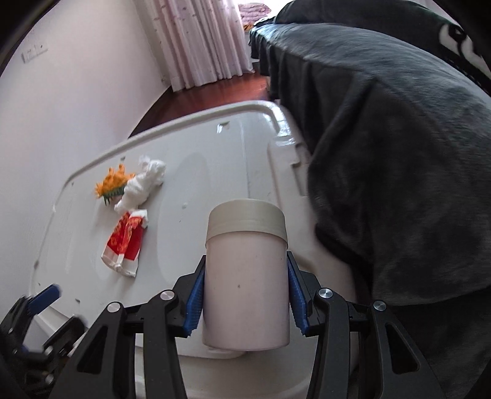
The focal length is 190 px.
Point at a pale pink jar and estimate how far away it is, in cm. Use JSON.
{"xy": [245, 285], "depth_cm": 7.8}
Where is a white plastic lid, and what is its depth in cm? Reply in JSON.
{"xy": [199, 172], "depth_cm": 24.5}
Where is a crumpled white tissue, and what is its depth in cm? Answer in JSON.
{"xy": [141, 187], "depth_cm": 22.1}
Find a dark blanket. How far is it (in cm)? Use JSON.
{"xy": [384, 138], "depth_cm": 8.5}
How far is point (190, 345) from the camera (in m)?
0.130
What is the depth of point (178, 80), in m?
1.448
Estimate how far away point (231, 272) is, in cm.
8.2
